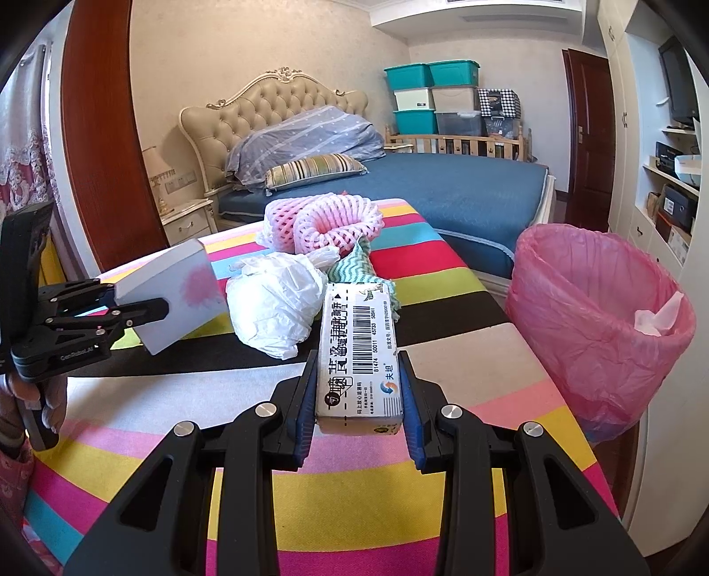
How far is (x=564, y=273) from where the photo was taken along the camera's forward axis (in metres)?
0.297

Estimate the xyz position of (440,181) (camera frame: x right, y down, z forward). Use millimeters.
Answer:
(371, -489, 1100)

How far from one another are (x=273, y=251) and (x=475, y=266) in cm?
63.4

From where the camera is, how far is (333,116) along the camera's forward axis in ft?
6.082

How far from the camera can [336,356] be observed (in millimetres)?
114

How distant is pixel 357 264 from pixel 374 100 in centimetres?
348.5

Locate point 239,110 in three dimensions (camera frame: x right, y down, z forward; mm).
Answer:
(-929, -1443, 1674)

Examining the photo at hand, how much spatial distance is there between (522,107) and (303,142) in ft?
10.056

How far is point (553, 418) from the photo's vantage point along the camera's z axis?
11.9 cm

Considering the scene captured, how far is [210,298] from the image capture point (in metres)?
0.214

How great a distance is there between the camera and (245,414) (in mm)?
75

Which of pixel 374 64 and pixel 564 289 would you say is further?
pixel 374 64

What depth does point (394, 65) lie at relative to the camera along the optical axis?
2.852m

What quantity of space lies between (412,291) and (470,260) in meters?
0.620

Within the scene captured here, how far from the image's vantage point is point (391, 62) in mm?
2789

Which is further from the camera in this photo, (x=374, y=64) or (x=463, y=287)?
(x=374, y=64)

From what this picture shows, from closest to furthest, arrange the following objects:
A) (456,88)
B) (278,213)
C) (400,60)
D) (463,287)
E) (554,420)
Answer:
(554,420) → (463,287) → (278,213) → (456,88) → (400,60)

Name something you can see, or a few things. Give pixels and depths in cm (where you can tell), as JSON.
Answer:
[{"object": "bin", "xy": [598, 319]}, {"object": "barcode box", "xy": [359, 355], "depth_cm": 11.4}]
